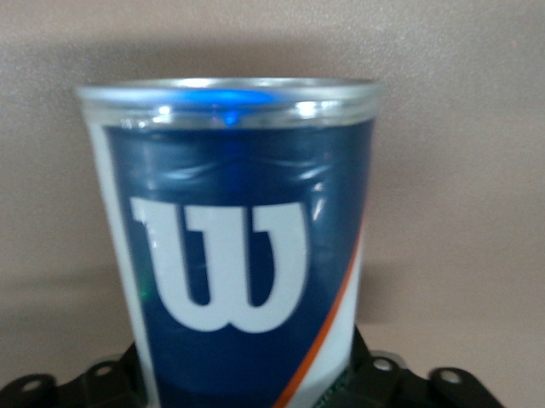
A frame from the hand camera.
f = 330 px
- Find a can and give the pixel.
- <243, 255>
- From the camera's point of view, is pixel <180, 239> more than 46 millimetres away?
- yes
